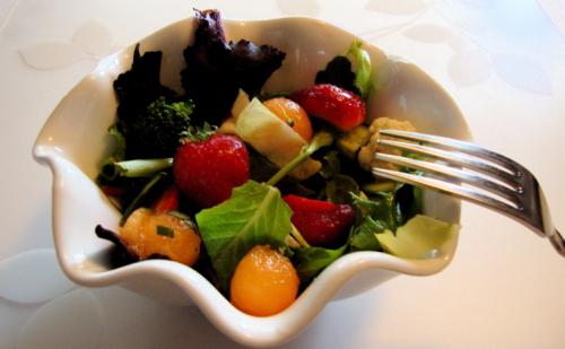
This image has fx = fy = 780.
**Question:** What does the halved strawberry at (210, 168) measure across? No need to be exact.
**Answer:** Maybe 0.03 meters.

**Question:** how wide would u say the bowl rim is
No need to be exact.
**Answer:** Just about 0.15 meters.

**Question:** How wide is the dark red leaf lettuce at (223, 68) from the gripper's point of view? No need to be exact.
**Answer:** roughly 0.04 meters

**Question:** depth of the bowl rim
No need to be exact.
**Answer:** Maybe 0.27 meters.

**Question:** Can u tell how long the broccoli floret is
No need to be exact.
**Answer:** Roughly 0.04 meters at its longest.

